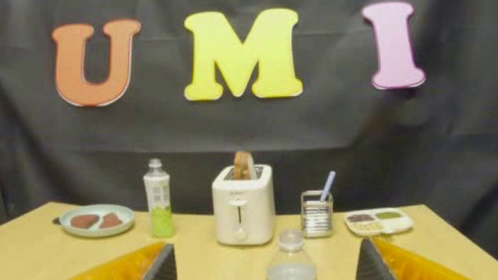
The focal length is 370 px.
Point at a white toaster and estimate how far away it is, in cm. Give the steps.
Pixel: (243, 205)
Edge pixels: (214, 207), (273, 203)
Apparent size = √((273 - 214)² + (207 - 203)²) = 59 px
Real size ≈ 12.5 cm
Depth = focal length · real size / apparent size = 370 · 12.5 / 59 = 78.4 cm
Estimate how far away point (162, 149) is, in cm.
103.3
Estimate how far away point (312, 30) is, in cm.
107.5
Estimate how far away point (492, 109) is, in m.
0.988
